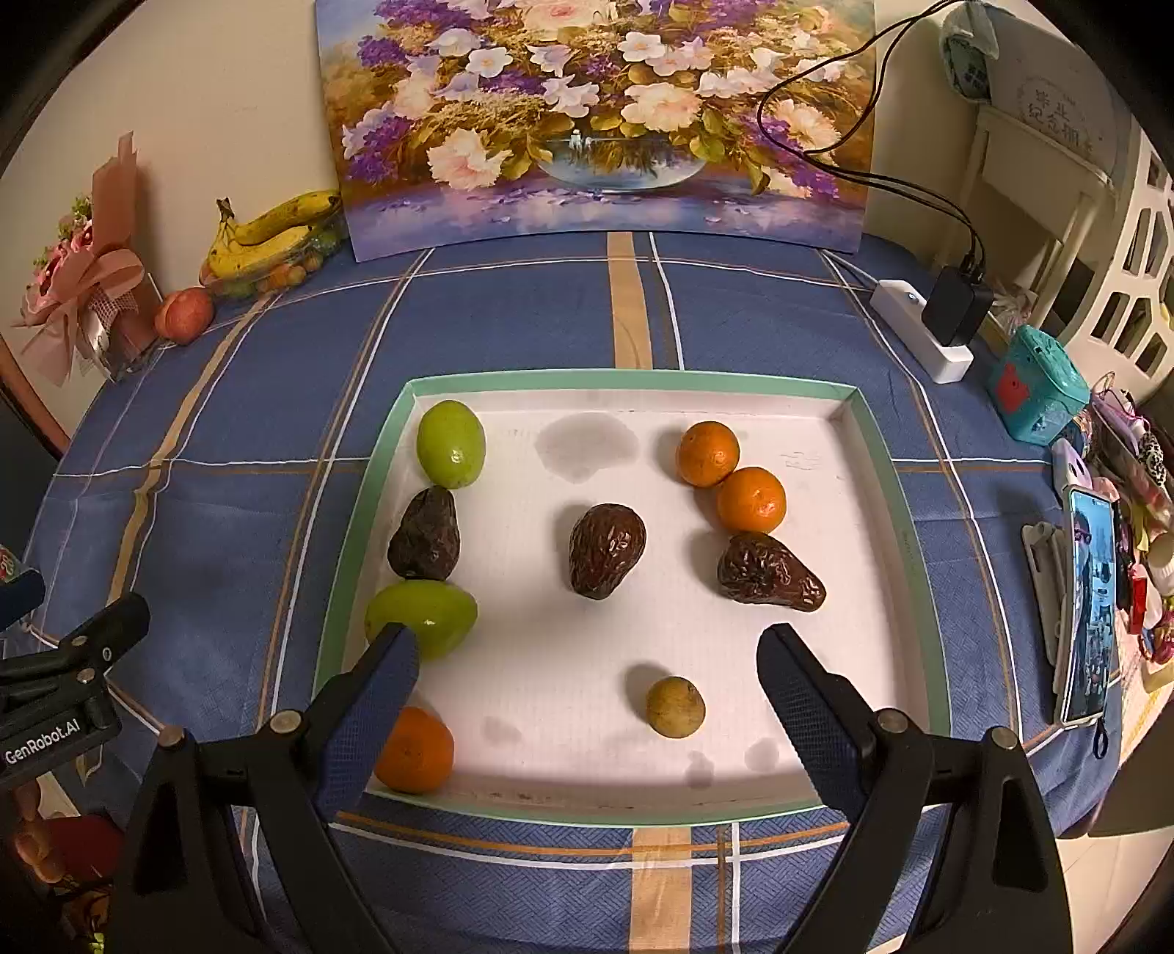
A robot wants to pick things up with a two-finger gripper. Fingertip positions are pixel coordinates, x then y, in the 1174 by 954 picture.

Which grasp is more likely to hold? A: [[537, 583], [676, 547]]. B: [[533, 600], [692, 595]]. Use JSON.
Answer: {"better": "A", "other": "slips"}

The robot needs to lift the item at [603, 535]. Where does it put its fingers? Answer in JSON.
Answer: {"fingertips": [[550, 559], [666, 560]]}

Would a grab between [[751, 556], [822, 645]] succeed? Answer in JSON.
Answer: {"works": false, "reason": "finger_hits_object"}

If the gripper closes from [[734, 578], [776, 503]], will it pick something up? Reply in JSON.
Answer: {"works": false, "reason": "finger_hits_object"}

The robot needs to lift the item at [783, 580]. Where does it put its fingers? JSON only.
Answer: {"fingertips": [[722, 512], [800, 658]]}

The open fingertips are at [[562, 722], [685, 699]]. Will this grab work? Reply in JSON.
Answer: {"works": false, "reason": "finger_hits_object"}

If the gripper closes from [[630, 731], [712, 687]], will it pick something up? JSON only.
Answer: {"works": true}

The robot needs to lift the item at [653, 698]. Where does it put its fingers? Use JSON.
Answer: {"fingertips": [[646, 662], [698, 756]]}

